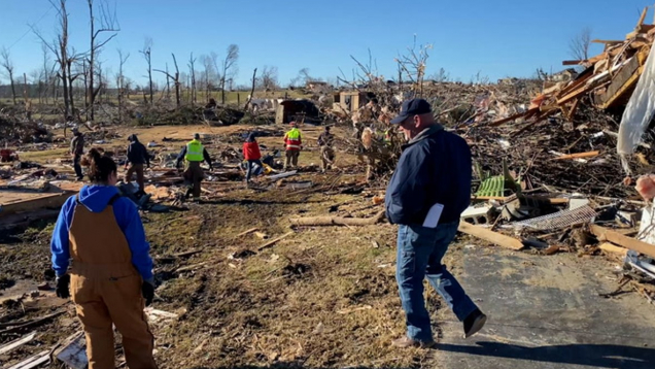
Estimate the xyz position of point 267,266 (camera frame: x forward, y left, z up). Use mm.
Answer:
(6883, 826, -1122)

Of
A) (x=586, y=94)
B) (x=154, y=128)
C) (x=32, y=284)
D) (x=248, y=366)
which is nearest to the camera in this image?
(x=248, y=366)

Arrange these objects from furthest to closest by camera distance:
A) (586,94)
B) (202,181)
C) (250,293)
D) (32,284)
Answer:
(202,181) → (586,94) → (32,284) → (250,293)

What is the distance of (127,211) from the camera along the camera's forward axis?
3.42 m

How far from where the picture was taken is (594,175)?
820 cm

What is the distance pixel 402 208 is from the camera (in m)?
3.47

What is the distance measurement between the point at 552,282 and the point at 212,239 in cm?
587

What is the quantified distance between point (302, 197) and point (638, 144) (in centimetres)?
737

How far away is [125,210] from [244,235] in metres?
5.83

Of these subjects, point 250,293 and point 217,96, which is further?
point 217,96

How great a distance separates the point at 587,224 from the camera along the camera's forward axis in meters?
6.45

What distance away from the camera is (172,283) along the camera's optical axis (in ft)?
22.0

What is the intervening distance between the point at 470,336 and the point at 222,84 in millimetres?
49147

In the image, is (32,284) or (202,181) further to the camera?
(202,181)

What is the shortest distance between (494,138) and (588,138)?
175 centimetres

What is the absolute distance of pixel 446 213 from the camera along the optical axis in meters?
3.58

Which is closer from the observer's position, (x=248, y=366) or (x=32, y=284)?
(x=248, y=366)

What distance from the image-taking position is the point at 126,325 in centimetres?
351

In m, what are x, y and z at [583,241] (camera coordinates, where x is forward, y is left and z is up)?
(6.16, -3.10, -0.69)

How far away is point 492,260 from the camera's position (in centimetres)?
594

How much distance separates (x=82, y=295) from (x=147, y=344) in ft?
2.06

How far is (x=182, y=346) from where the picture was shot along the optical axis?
181 inches

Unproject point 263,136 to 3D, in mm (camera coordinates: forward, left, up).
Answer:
(30773, 3945, 2932)
